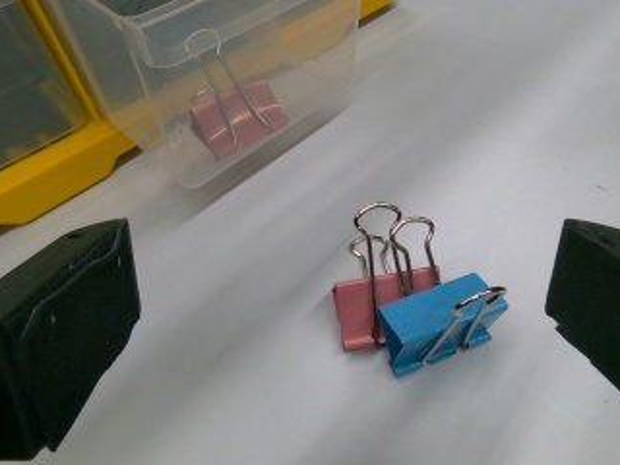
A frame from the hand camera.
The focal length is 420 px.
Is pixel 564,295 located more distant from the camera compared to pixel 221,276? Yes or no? No.
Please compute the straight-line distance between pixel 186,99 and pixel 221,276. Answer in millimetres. 77 millimeters.
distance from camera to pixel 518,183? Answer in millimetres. 219 millimeters.
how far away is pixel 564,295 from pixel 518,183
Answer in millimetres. 148 millimeters.
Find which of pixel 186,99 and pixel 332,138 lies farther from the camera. Pixel 332,138.
